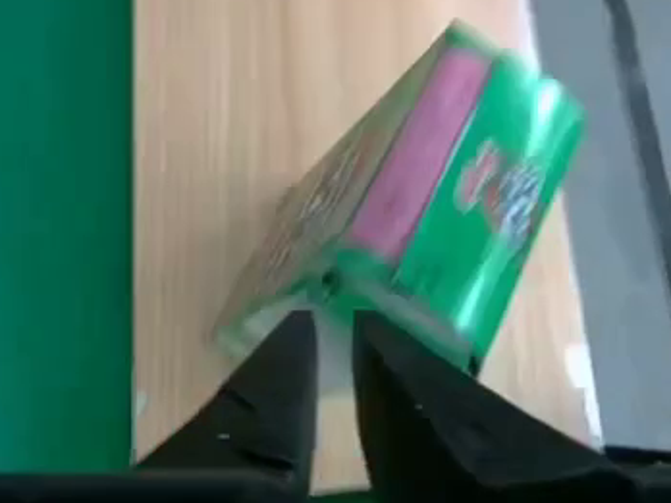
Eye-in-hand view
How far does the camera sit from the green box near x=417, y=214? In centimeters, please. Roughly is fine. It's 12 cm away.
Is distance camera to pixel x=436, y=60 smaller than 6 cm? No.
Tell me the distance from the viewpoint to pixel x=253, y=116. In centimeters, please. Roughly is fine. Depth: 25 cm.
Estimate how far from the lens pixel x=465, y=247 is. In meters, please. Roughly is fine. It's 0.12 m away.
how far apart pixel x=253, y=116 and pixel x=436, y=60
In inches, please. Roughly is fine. Roughly 5 in.
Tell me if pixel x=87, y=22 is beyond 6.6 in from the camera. Yes.
